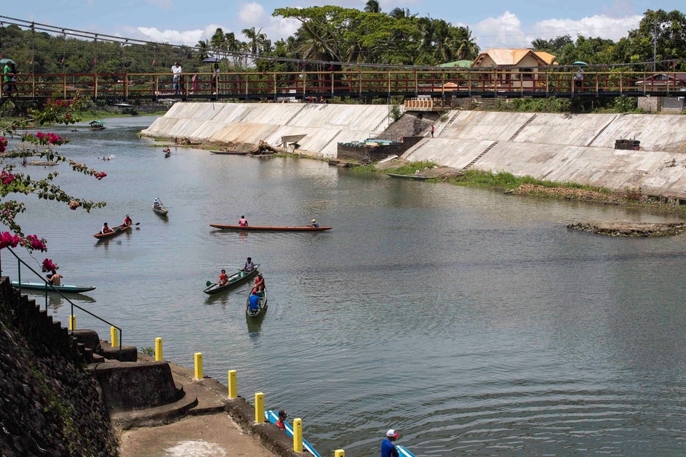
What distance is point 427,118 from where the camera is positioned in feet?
253

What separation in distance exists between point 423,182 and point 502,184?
22.3 ft

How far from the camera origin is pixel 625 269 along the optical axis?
117ft

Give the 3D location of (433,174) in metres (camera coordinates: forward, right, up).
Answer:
(65.42, 7.22, 4.33)

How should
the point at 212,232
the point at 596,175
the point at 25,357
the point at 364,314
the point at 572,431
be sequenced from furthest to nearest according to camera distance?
1. the point at 596,175
2. the point at 212,232
3. the point at 364,314
4. the point at 572,431
5. the point at 25,357

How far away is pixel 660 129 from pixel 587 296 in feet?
95.5

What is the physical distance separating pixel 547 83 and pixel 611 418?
52019 millimetres

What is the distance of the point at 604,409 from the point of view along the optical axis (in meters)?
21.4

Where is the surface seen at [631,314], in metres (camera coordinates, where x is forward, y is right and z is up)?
(29.23, 10.24, -3.07)

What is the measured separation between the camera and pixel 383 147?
74154 millimetres

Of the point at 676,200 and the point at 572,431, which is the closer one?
the point at 572,431

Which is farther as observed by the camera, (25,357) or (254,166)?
(254,166)

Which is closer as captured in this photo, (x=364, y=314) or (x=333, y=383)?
(x=333, y=383)

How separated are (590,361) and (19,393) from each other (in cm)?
1694

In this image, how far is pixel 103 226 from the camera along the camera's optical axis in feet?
151

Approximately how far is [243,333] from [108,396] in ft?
31.7

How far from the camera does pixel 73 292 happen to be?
32485 mm

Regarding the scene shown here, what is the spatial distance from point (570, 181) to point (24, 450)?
4818 centimetres

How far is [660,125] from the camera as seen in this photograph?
5687cm

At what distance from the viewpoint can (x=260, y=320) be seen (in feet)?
96.2

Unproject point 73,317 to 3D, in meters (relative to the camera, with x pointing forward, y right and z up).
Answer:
(22.40, -7.32, -2.43)

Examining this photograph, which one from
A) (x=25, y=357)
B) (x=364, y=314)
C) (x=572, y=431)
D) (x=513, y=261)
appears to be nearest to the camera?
(x=25, y=357)

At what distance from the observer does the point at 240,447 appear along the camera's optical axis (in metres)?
17.7
